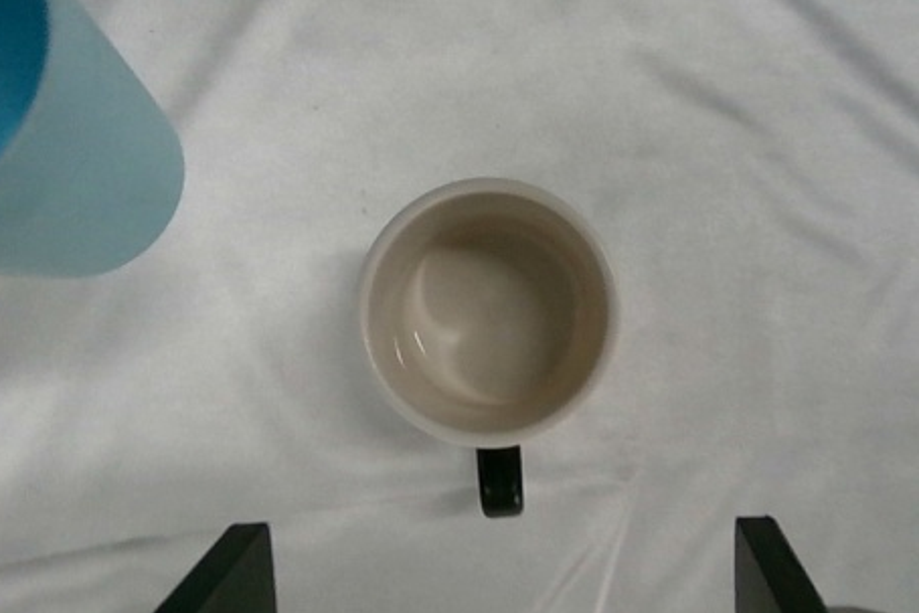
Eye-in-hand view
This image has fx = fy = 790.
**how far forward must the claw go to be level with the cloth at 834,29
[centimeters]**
23

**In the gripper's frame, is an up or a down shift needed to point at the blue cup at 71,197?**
up

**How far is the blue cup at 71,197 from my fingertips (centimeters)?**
20

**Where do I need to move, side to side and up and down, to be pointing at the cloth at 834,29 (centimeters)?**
15 to the right and 14 up

